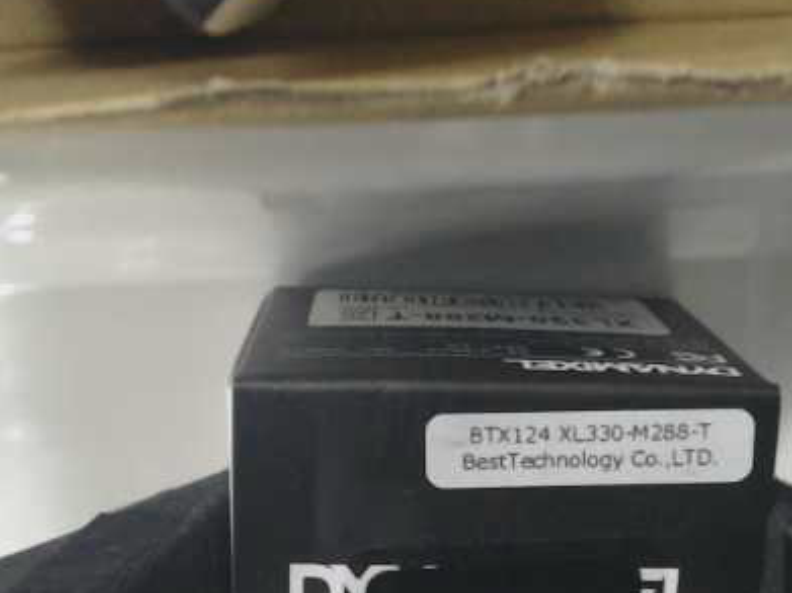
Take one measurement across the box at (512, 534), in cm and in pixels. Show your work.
Physical size ≈ 5.8 cm
Opposite edges: (231, 534), (764, 534)
Apparent size = 764 - 231 = 533 px
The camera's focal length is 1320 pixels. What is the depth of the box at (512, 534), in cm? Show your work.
Distance = focal length * physical size / apparent size = 1320 * 5.8 / 533 = 14.4 cm
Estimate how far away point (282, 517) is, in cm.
14.1
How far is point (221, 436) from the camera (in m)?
0.193
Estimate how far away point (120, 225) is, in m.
0.168
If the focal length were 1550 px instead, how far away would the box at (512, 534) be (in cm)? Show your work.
Distance = focal length * physical size / apparent size = 1550 * 5.8 / 533 = 16.9 cm
